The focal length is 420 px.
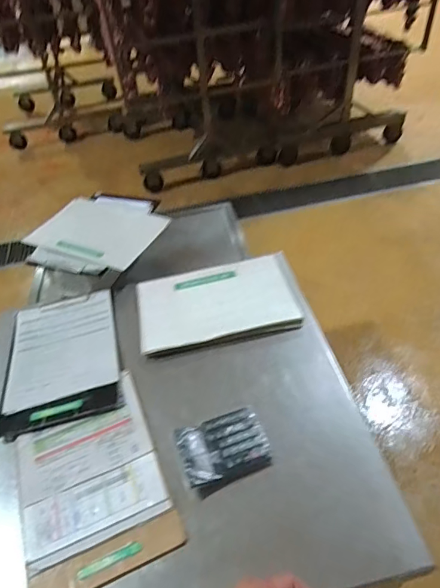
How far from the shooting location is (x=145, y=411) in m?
0.765

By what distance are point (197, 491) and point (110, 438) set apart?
0.612ft

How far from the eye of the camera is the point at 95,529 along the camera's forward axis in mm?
642

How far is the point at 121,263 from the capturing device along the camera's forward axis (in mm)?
1079

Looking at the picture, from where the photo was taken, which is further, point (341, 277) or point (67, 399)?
point (341, 277)

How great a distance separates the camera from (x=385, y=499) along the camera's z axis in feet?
2.051

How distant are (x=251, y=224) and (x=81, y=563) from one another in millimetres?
2171

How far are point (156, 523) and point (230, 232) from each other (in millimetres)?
895

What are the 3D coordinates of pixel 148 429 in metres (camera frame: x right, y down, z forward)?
(-0.124, 0.235, 0.737)

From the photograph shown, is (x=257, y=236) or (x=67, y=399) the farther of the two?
(x=257, y=236)

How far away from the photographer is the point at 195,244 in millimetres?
1336

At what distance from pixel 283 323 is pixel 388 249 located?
1.806m

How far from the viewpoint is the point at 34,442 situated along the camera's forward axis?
0.749 m

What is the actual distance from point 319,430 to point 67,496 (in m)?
0.420

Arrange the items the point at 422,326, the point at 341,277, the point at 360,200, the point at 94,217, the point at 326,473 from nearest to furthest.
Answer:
the point at 326,473, the point at 94,217, the point at 422,326, the point at 341,277, the point at 360,200

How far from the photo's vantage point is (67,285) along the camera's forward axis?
1124 millimetres

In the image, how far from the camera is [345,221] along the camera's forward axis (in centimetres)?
259.9

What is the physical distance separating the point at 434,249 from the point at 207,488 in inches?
86.87

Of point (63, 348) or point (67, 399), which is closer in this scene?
point (67, 399)

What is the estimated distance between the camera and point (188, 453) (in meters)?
0.686

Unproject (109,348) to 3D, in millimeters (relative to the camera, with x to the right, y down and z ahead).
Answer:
(-231, 114, 884)

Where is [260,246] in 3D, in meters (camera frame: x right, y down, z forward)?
(0.235, -0.277, 2.475)

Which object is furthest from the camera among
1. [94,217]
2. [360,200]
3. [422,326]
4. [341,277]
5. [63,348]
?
[360,200]
